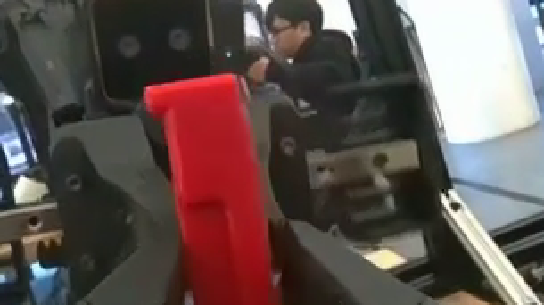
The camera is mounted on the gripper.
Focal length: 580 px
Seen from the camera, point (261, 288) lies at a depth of 3.8 inches.
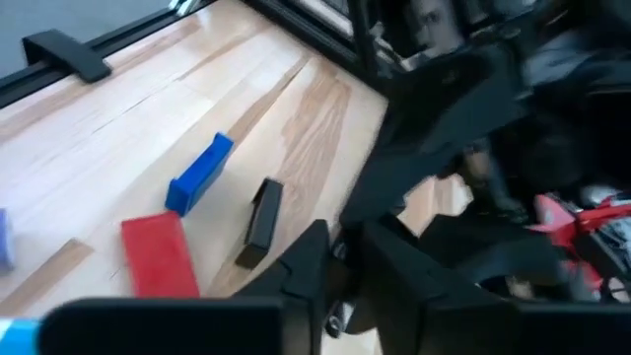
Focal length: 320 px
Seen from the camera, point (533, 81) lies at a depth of 5.3 inches.
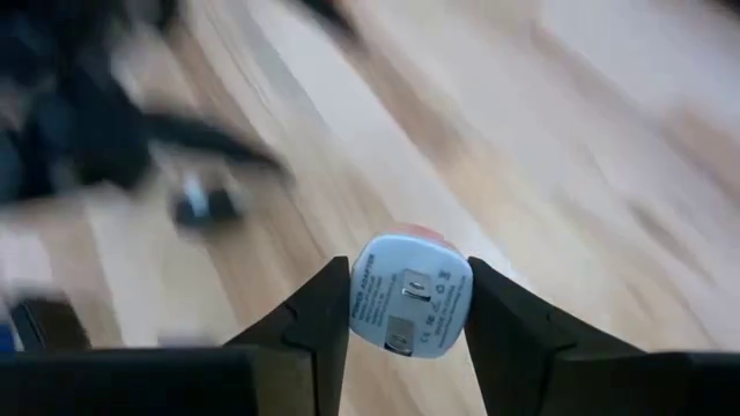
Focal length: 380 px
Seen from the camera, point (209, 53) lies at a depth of 14.2 inches.
